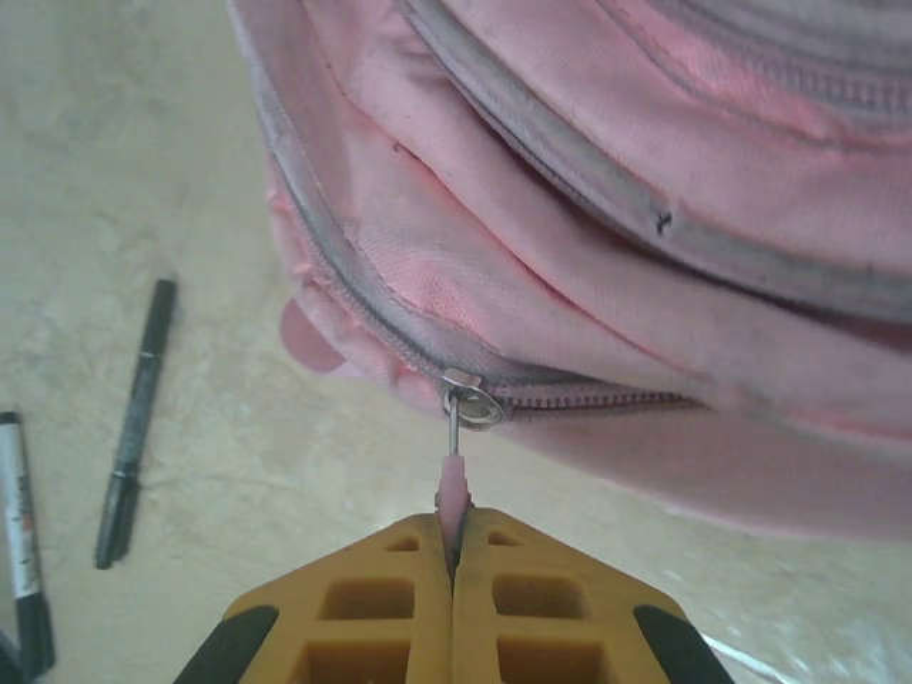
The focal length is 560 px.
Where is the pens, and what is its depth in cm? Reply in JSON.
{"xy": [136, 421], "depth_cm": 25.9}
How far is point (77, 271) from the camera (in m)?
0.300
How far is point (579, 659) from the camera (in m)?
0.060
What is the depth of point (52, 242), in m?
0.315
